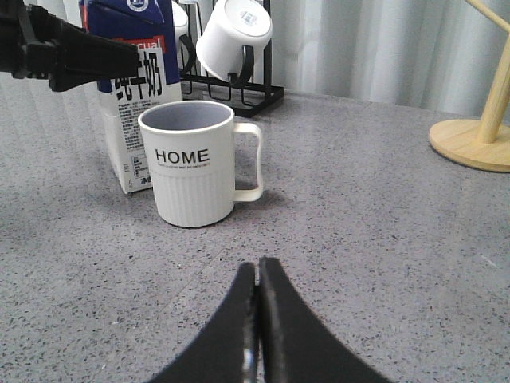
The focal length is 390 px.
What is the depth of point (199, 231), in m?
0.356
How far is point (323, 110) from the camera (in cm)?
63.0
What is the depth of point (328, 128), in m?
0.567
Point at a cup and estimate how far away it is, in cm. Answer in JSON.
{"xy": [186, 135], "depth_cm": 30.6}
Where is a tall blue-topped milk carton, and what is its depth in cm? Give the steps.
Position in the image: (142, 23)
Opposite edges: (100, 97), (180, 88)
Size in pixels = √((180 - 100)² + (97 - 88)²) = 81 px
Actual size ≈ 7.4 cm
Distance from the camera = focal length · actual size / size in pixels = 390 · 7.4 / 81 = 35.6 cm
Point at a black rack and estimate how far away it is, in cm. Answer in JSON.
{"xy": [249, 99], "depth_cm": 68.2}
